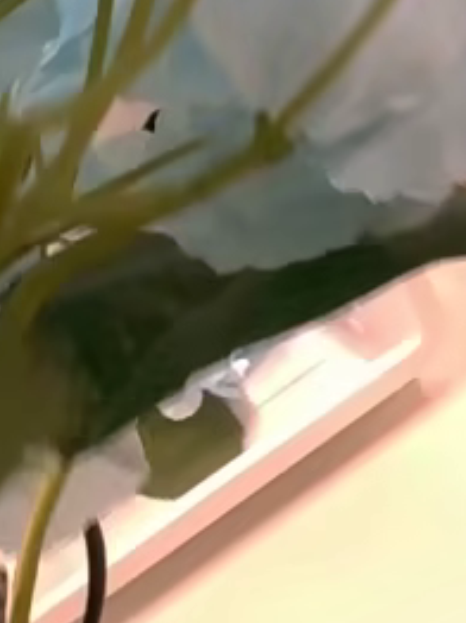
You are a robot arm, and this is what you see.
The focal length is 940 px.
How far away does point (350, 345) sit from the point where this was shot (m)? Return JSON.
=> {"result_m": 0.674}
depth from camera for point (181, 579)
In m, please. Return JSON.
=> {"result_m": 0.589}
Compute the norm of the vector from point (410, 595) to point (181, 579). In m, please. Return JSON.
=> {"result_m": 0.148}
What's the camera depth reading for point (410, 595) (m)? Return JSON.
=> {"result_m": 0.520}
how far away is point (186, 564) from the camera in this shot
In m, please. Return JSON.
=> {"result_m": 0.597}
